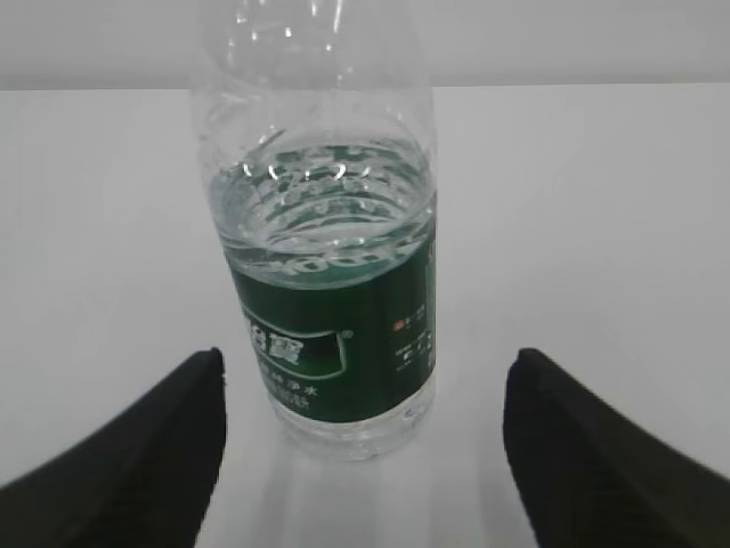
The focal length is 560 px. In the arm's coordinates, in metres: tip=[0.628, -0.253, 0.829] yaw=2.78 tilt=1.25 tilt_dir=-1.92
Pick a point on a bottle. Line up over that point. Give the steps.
Bottle: at (313, 111)
Spot straight below the gripper: (370, 515)
Offset right in the image: about -0.033 m
Offset up in the image: about 0.285 m
Image right, in the arm's axes = (cos(yaw), sin(yaw)) = (cos(2.78), sin(2.78)) = (-0.935, 0.354)
Image up, in the arm's axes = (-sin(yaw), cos(yaw)) = (-0.354, -0.935)
Move = offset right * image right + offset up * image up = -0.033 * (-0.935, 0.354) + 0.285 * (-0.354, -0.935) = (-0.070, -0.278) m
Goal = tip + move = (0.628, -0.253) + (-0.070, -0.278) = (0.558, -0.531) m
Distance to move = sqrt((-0.070)^2 + (-0.278)^2) = 0.287 m
Already lined up (within 0.02 m)? 0.287 >= 0.02, so no
